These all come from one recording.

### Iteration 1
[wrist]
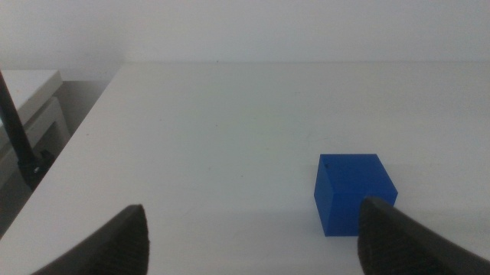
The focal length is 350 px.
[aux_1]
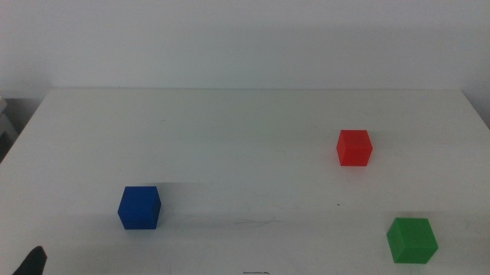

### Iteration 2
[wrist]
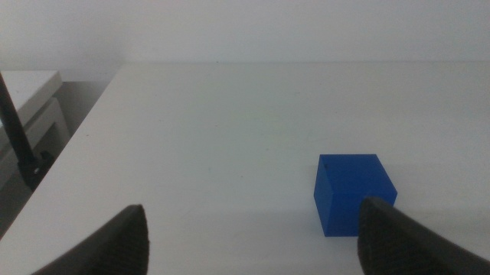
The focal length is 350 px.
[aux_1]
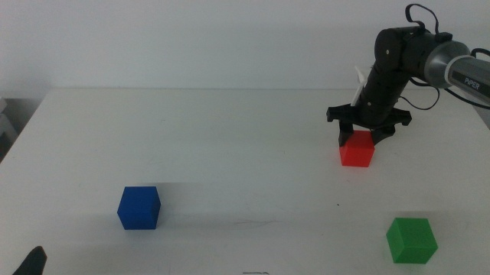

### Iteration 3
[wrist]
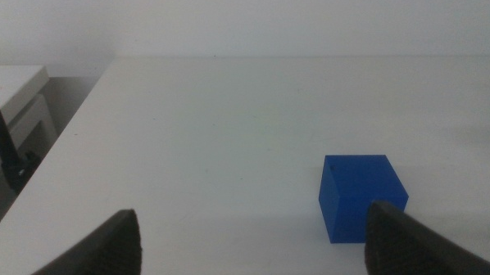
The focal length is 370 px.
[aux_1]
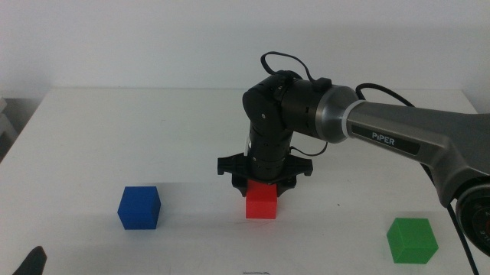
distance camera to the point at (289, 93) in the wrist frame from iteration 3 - 51.3cm
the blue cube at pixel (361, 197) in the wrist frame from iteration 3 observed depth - 26.6cm
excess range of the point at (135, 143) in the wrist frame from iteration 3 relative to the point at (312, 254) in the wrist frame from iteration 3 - 12.6cm
